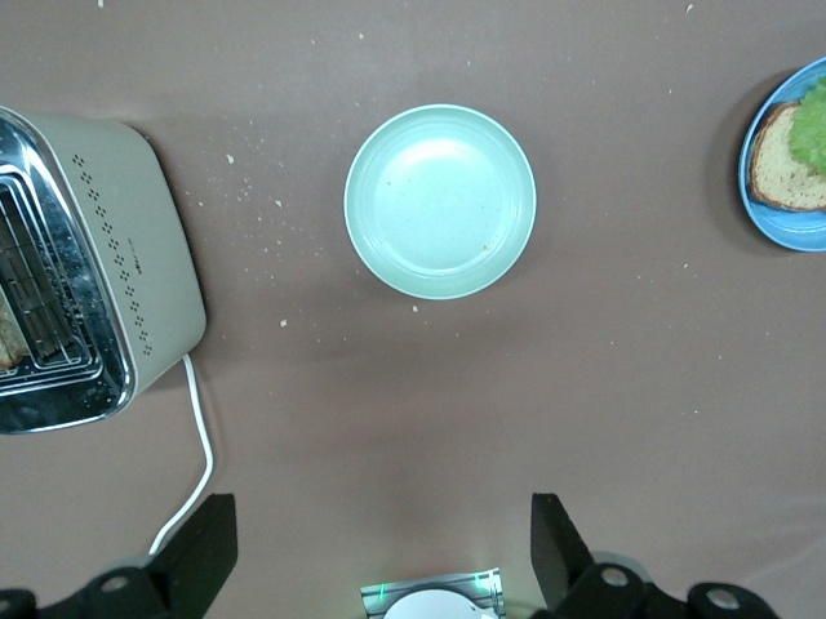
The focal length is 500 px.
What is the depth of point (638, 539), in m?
0.681
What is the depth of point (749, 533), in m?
0.683
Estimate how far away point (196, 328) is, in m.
0.533
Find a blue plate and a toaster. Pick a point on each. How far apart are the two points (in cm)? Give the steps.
Blue plate: at (440, 192), depth ≈ 53.1 cm
Toaster: at (101, 303), depth ≈ 38.1 cm
Offset across the image ≈ 29.3 cm
Depth offset = 53.1 − 38.1 = 15.0 cm
Straight-line distance = √(offset across the image² + depth offset²) = √(29.3² + 15.0²) = 32.9 cm
